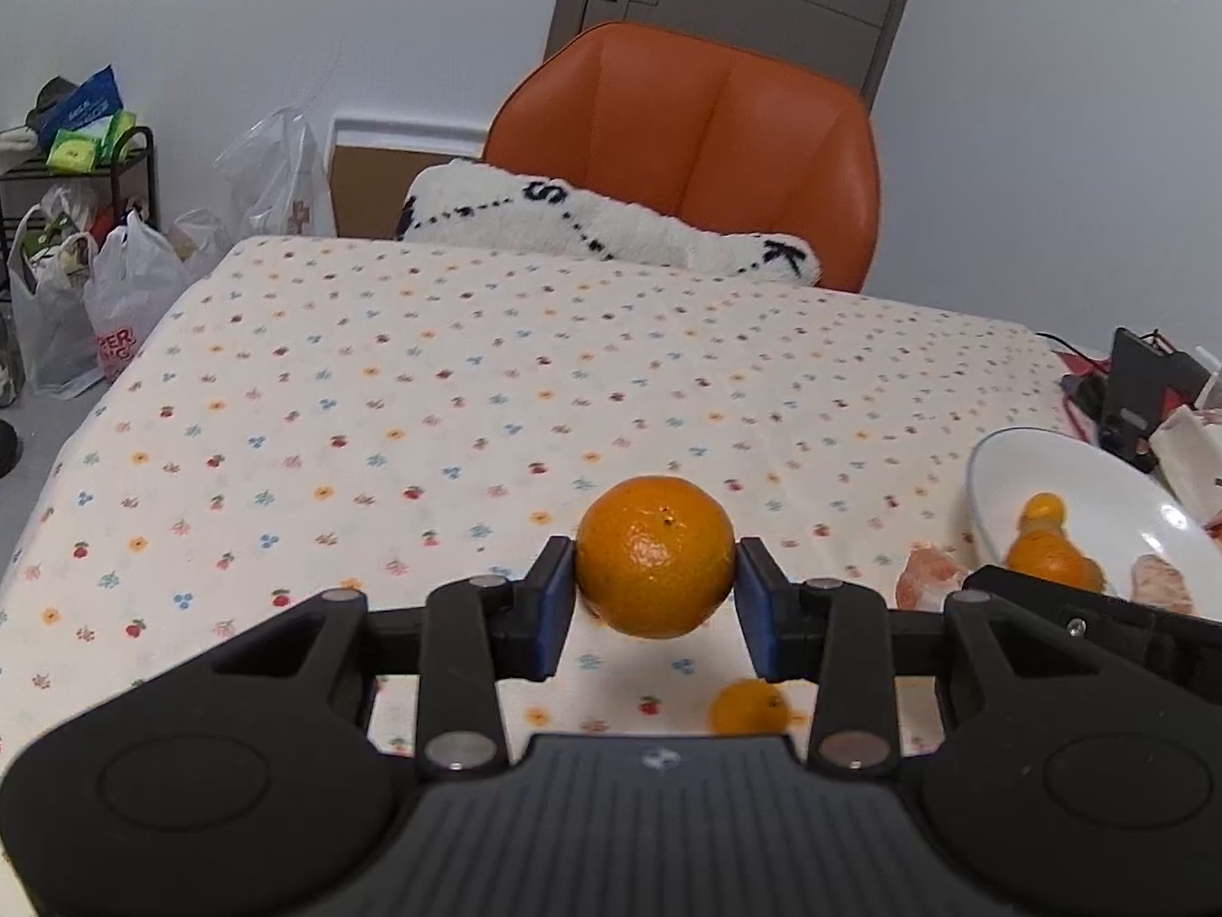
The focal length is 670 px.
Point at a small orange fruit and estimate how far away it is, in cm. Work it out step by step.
Position in the image: (653, 546)
Opposite edges: (654, 476), (654, 638)
Apparent size = 638 - 476 = 162 px
Actual size: about 3.6 cm
Distance = focal length * actual size / apparent size = 670 * 3.6 / 162 = 14.9 cm
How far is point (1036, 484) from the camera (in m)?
0.338
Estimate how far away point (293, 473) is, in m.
0.245
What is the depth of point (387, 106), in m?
1.437
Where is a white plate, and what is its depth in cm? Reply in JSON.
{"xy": [1124, 517], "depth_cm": 33.2}
